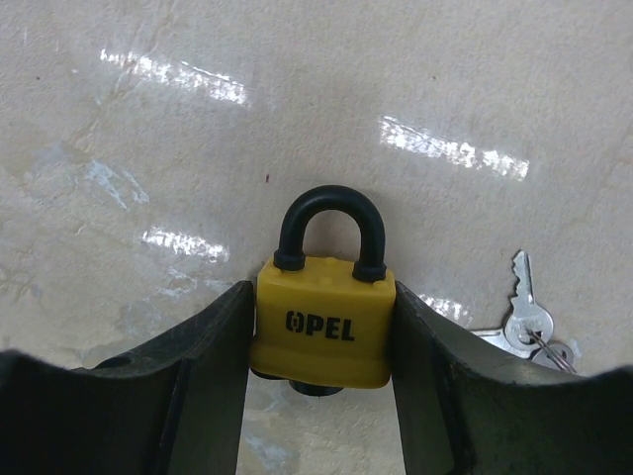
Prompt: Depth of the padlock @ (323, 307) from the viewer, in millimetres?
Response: Around 124 millimetres

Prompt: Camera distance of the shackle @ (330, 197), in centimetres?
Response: Around 12.2 centimetres

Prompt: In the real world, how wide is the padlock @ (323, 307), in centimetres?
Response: Around 4.5 centimetres

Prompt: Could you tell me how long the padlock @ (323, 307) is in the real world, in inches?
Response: Around 2.6 inches

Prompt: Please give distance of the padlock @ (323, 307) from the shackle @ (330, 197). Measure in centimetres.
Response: Around 3.5 centimetres

